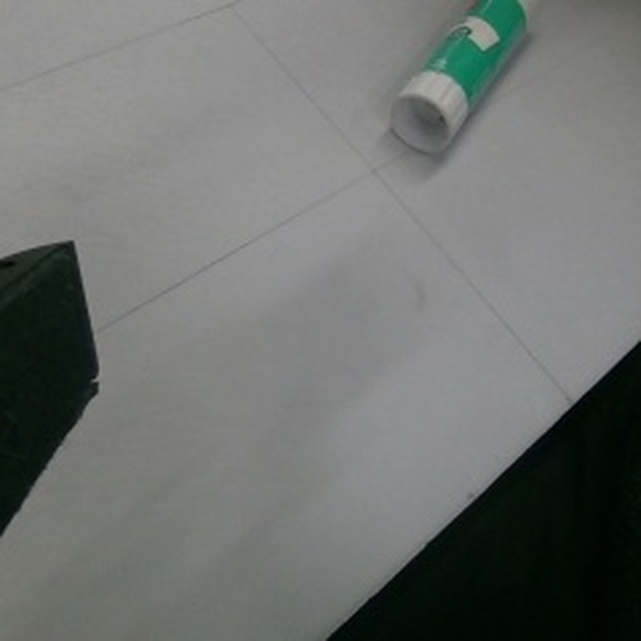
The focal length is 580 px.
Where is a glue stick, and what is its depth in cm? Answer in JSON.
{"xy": [458, 68], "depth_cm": 20.8}
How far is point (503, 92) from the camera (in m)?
0.242
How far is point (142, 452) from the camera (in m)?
0.160
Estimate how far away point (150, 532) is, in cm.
15.3
